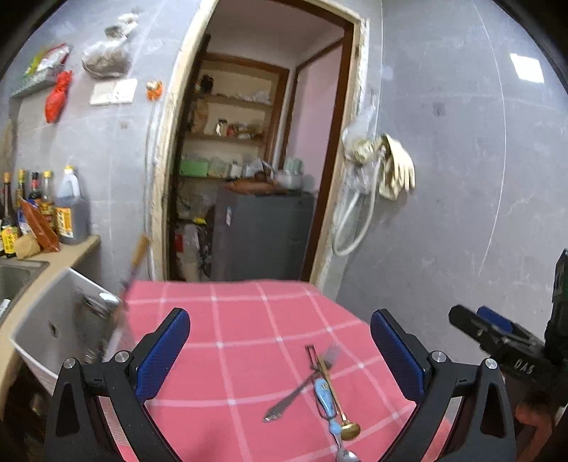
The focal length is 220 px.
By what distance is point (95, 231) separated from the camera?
0.564 metres

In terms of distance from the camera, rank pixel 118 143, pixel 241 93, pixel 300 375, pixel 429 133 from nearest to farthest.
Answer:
pixel 300 375 < pixel 118 143 < pixel 429 133 < pixel 241 93

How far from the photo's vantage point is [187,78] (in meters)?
0.548

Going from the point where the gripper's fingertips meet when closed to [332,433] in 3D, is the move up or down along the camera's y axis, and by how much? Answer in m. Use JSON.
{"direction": "down", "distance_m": 0.193}

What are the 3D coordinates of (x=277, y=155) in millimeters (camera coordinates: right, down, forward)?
(-32, -844, 1878)

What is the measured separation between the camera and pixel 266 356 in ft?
1.039

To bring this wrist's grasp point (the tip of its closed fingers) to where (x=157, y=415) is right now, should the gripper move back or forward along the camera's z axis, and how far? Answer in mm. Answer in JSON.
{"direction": "forward", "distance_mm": 43}

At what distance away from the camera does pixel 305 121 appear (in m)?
1.468

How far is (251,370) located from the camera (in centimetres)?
28.6

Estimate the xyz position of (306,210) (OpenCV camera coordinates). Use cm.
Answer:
(15.8, -22.5, 131.4)

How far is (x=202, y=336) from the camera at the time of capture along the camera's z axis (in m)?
0.326

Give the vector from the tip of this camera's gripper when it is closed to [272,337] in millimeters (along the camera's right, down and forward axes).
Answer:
(-14, 121, 226)

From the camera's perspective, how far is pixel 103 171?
51.1 cm

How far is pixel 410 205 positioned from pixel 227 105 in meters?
1.854

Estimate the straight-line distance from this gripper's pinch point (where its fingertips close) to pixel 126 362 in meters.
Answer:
0.093

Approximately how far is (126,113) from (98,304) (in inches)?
26.18

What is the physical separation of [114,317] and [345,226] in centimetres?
90.9

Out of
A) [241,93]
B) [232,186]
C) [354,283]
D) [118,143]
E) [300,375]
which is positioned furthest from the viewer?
[241,93]

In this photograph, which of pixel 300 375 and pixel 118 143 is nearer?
pixel 300 375

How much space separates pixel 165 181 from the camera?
25.86 inches

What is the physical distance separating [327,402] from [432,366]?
232mm

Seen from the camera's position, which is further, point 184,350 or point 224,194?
point 224,194

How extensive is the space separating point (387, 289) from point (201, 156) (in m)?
1.850

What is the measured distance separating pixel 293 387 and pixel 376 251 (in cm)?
72.4

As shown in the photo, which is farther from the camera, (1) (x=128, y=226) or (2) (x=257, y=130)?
(2) (x=257, y=130)

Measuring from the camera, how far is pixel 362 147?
755 mm

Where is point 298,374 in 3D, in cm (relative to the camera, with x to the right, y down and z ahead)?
(2.6, 19.2, 29.2)
